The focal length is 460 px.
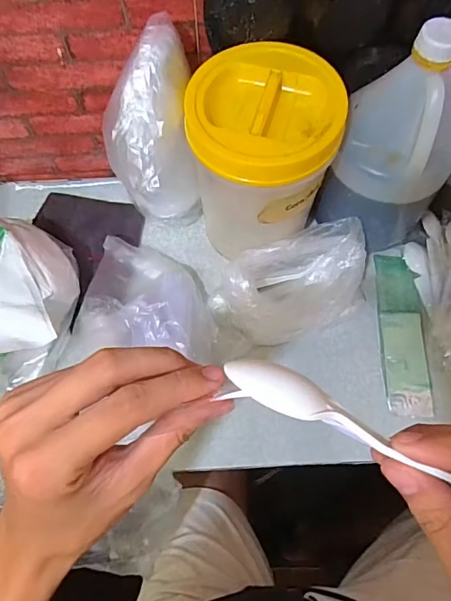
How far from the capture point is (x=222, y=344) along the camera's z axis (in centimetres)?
58.0

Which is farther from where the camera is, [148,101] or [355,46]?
[355,46]

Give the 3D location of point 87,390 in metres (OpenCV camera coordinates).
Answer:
(-0.064, 0.042, 0.214)

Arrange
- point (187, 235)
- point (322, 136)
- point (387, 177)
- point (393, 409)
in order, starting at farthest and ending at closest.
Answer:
point (187, 235) > point (393, 409) > point (387, 177) > point (322, 136)

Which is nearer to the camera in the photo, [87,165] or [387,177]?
[387,177]

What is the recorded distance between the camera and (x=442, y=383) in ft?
1.907

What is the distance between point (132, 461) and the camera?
22.9 centimetres

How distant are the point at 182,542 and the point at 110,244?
0.392 metres

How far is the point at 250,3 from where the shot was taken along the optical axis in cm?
46.5

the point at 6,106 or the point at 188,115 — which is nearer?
the point at 188,115

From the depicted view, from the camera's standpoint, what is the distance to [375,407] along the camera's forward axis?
1.897 feet

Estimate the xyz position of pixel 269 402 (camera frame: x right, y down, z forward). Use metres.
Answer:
(0.018, 0.042, 0.190)

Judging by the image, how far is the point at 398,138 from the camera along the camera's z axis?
0.494 meters

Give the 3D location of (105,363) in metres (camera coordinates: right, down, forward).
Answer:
(-0.056, 0.029, 0.217)

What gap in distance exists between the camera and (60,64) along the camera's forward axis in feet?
1.775

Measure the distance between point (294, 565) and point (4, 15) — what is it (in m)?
1.068

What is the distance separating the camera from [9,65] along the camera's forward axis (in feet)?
1.771

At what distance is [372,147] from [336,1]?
0.150 m

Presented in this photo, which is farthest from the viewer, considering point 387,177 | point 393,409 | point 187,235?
point 187,235

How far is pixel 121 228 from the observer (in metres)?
0.673

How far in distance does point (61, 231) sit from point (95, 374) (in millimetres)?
499

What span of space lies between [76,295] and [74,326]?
41 millimetres

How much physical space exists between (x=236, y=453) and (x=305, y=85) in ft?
1.377
